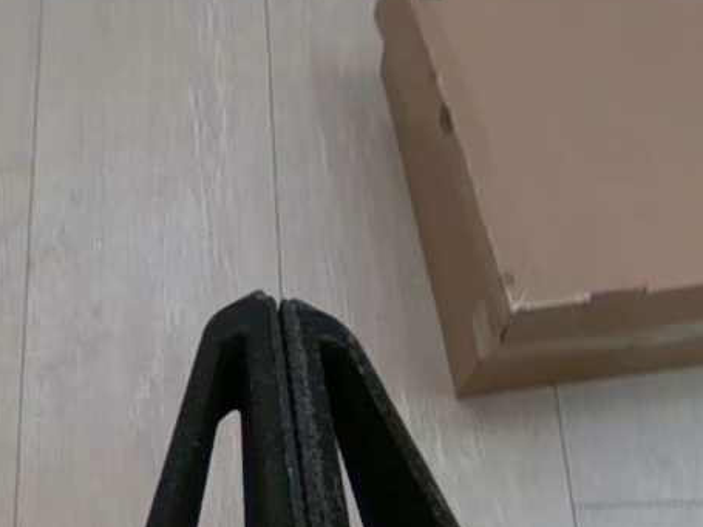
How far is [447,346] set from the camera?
79.8 cm

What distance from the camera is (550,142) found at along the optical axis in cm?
71.7

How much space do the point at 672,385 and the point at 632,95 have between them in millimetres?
223

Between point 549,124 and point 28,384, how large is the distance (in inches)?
16.70

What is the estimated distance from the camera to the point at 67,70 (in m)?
0.880

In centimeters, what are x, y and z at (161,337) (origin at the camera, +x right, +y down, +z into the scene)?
(-15.1, 5.8, 78.0)

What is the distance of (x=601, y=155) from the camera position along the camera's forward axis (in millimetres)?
716

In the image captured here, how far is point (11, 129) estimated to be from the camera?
849 millimetres

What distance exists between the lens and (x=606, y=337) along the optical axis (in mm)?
722

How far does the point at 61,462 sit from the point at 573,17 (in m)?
0.498

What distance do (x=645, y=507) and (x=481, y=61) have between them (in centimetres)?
34.4

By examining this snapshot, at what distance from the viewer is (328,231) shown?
83.7 cm

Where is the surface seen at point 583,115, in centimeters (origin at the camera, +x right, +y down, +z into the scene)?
(15.3, -9.8, 73.2)

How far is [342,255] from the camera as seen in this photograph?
0.828m

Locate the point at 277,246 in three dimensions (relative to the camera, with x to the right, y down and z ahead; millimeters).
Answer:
(-63, -13, 825)

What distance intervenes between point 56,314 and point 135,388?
91mm

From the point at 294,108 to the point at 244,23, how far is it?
0.099 meters

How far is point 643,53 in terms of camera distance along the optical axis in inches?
30.22
